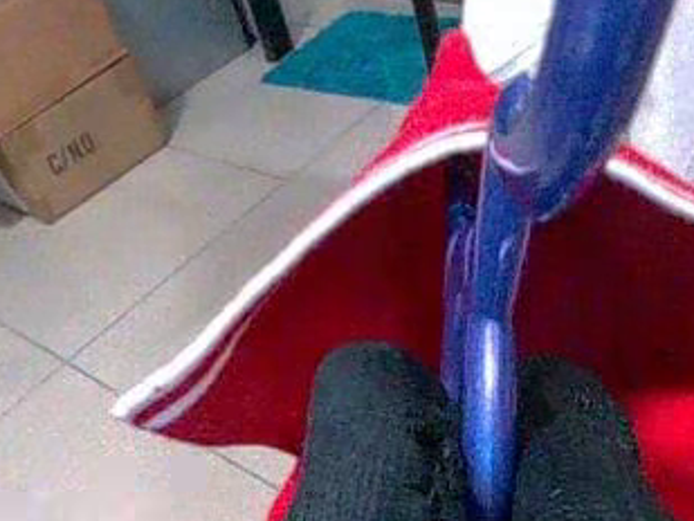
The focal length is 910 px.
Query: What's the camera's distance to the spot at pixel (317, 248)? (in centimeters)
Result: It's 10.2cm away.
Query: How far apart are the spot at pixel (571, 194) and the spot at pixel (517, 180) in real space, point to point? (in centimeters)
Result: Around 0.4cm, point to point.
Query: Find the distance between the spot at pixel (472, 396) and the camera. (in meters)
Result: About 0.076m.
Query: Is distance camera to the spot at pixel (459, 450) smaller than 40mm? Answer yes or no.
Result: no
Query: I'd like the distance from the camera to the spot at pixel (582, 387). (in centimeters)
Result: 8.0cm or so.
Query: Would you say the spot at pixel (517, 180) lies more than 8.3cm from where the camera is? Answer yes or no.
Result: no
